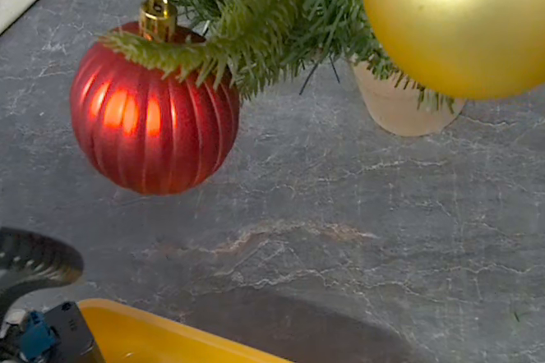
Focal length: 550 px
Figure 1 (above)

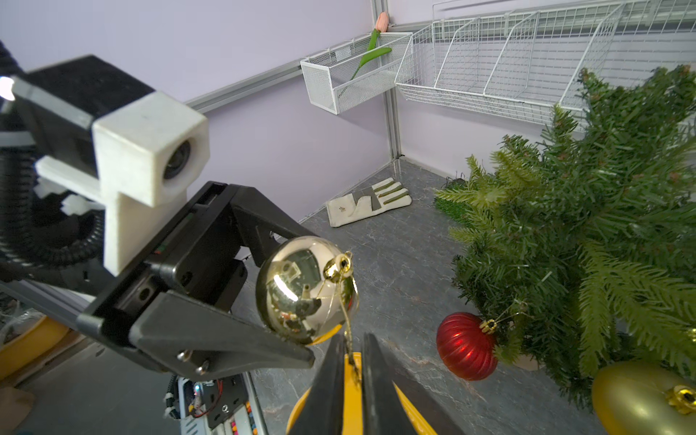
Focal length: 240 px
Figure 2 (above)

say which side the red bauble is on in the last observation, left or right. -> right
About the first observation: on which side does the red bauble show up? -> left
